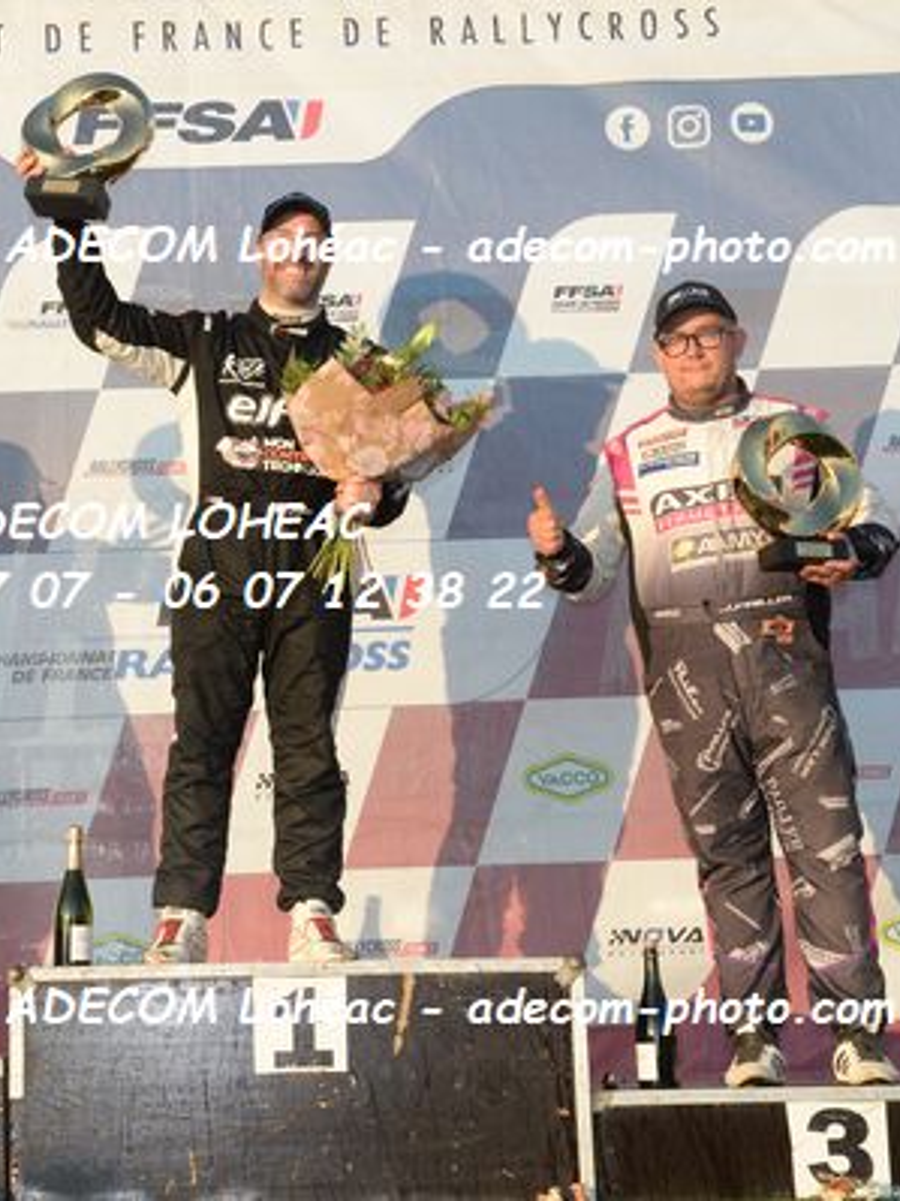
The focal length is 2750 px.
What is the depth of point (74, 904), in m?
5.976
